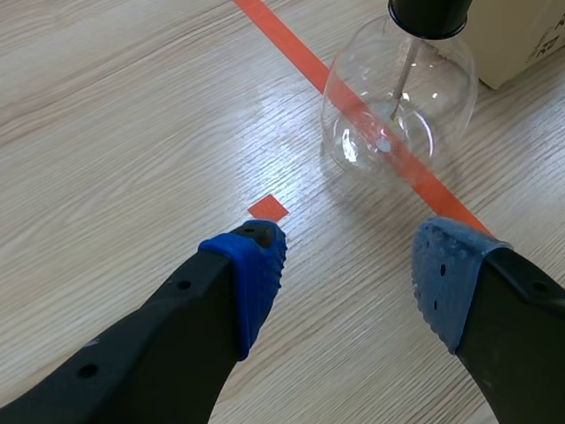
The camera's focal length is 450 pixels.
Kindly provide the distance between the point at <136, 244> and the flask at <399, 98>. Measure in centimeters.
18.7 cm

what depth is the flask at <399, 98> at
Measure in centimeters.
24.9 cm

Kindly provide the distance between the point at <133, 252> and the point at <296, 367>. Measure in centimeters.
12.7 cm

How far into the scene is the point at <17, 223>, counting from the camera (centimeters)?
30.6 cm

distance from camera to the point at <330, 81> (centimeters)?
27.1 cm

